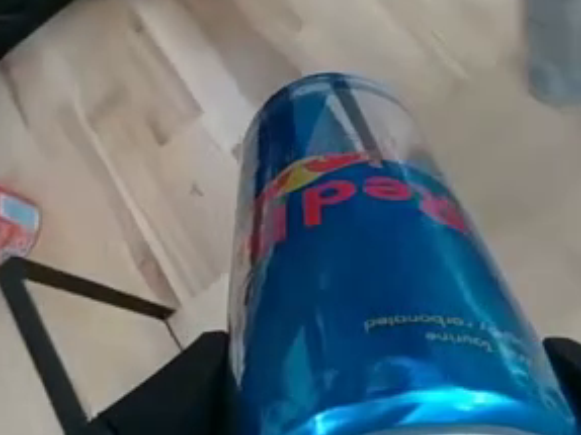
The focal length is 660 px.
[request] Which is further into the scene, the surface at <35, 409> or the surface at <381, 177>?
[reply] the surface at <35, 409>
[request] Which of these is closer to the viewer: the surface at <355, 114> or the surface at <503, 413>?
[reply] the surface at <503, 413>
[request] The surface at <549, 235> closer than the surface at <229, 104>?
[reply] yep
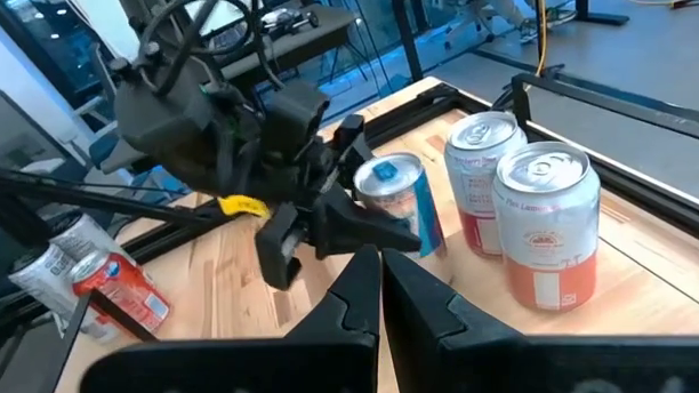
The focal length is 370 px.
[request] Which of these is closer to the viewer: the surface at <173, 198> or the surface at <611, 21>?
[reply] the surface at <173, 198>
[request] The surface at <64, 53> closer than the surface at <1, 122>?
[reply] nope
